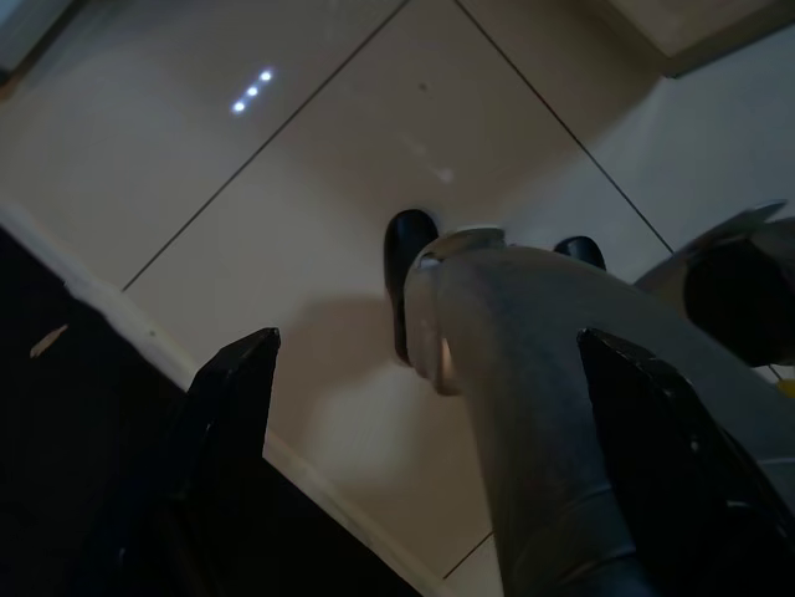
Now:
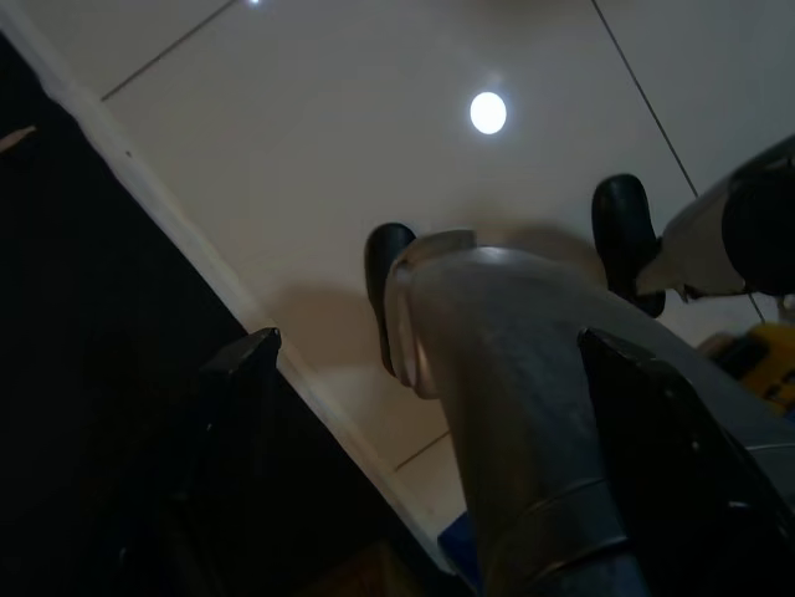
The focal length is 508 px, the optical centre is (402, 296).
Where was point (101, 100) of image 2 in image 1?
[121, 291]
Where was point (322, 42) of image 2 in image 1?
[307, 201]
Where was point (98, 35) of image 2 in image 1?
[111, 236]
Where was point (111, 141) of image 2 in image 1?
[134, 324]
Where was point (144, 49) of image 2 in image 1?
[152, 239]
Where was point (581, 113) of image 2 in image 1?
[559, 216]
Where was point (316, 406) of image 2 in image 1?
[357, 530]
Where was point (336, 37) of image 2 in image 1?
[319, 195]
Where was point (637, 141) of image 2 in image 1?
[617, 229]
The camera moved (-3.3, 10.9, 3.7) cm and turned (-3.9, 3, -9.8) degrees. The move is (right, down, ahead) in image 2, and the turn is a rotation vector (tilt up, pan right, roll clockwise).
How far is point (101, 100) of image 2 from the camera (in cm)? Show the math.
Match in image 1: (121, 291)
Lens distortion: small
Without the rotation = (121, 291) rotated by (3.9, -3, 9.8) degrees = (92, 204)
Parallax in y = 204 - 100 = 104 px
Pixels from centre = 204 - 296 = -92 px
Depth = (focal length × move down - pixels from centre × move ahead) / parallax = (508 × 10.9 - (-92) × 3.7) / 104 = (5537.2 - (-340.4)) / 104 = 5877.6 / 104 = 56.5 cm
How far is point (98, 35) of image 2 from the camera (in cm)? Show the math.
Match in image 1: (111, 236)
Lens distortion: small
Without the rotation = (111, 236) rotated by (3.9, -3, 9.8) degrees = (89, 145)
Parallax in y = 145 - 35 = 110 px
Pixels from centre = 145 - 296 = -151 px
Depth = (focal length × move down - pixels from centre × move ahead) / parallax = (508 × 10.9 - (-151) × 3.7) / 110 = (5537.2 - (-558.7)) / 110 = 6095.9 / 110 = 55.4 cm
